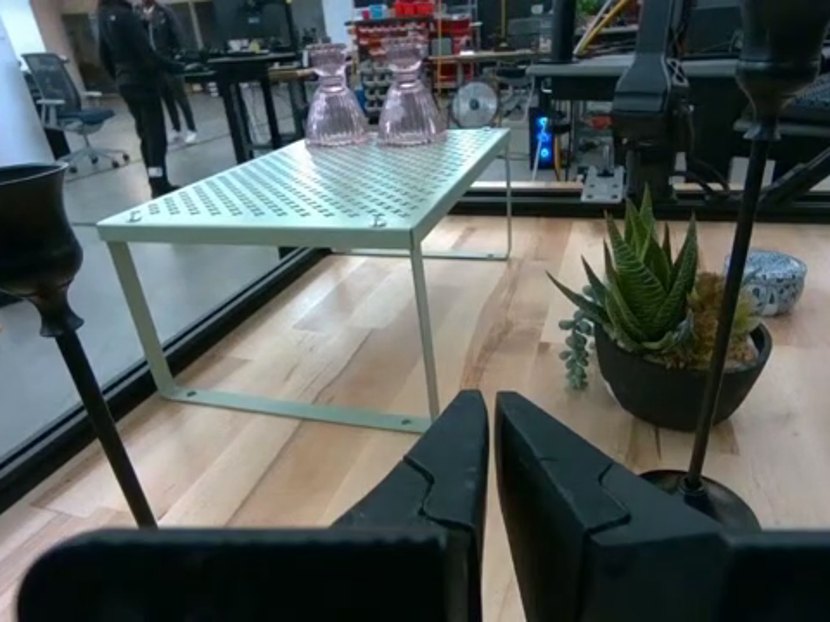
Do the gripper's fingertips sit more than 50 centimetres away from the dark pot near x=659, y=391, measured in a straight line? nope
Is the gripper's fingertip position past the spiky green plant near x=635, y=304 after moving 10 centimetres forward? nope
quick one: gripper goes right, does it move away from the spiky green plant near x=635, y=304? nope
